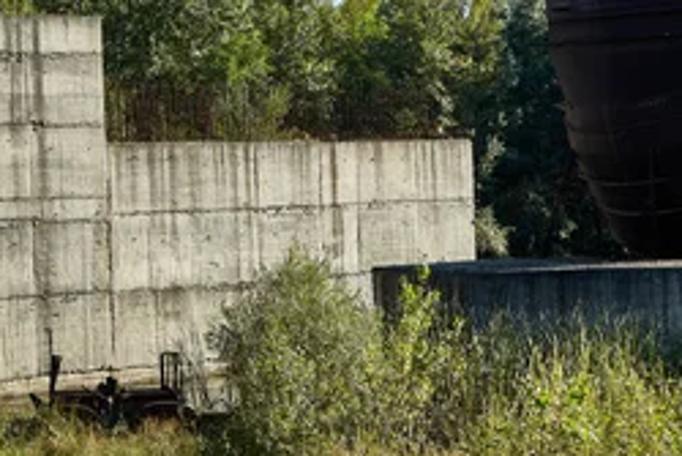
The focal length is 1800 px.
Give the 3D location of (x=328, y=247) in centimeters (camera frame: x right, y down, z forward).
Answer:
(-18, 28, 2688)

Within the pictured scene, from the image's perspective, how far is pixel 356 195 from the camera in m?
27.3

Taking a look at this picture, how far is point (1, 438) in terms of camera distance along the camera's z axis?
17.3m

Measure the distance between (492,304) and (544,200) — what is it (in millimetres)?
19670

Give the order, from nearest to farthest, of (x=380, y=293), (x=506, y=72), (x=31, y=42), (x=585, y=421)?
(x=585, y=421) < (x=380, y=293) < (x=31, y=42) < (x=506, y=72)

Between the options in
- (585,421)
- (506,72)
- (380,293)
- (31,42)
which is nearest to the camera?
(585,421)

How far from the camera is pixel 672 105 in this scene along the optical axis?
16.7 metres

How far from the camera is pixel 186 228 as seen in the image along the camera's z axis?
2530 cm

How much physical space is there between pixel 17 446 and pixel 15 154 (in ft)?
22.2

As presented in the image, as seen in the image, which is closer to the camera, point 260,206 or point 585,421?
point 585,421

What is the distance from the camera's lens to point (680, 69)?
54.5ft

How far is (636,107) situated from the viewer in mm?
16815

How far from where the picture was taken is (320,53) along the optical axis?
152 feet

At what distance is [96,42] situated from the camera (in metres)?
24.0

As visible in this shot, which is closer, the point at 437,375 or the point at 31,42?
the point at 437,375

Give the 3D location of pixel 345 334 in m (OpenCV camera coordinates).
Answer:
(0.04, 0.99, 16.91)

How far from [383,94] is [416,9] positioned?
5.27 metres

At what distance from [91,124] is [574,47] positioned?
895cm

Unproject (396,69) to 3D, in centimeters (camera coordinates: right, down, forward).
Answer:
(128, -364, 4132)

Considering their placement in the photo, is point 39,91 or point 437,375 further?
point 39,91

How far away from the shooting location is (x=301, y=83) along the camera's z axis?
4260cm

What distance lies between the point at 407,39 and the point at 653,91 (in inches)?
978

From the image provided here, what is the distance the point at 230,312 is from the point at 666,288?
4.40 metres
